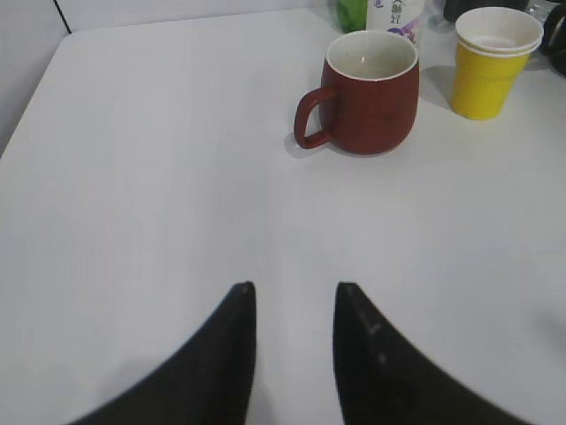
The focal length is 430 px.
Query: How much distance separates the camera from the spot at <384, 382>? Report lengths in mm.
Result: 73mm
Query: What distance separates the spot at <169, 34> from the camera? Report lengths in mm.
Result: 586mm
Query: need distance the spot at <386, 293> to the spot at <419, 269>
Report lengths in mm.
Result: 32mm
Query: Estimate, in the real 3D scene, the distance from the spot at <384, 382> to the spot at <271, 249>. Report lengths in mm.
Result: 267mm
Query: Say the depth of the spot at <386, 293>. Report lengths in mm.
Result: 306mm
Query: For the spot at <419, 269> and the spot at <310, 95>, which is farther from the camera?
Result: the spot at <310, 95>
